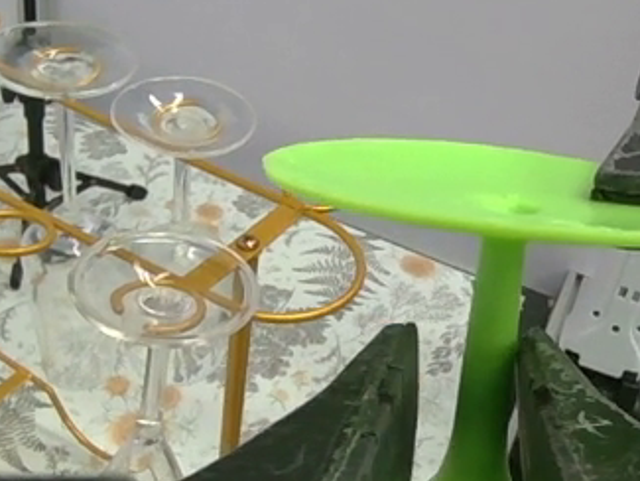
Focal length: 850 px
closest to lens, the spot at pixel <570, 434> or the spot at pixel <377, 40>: The spot at pixel <570, 434>
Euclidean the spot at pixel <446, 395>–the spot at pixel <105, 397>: 29.7 cm
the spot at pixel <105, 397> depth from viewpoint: 74.3 cm
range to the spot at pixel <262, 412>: 74.8 cm
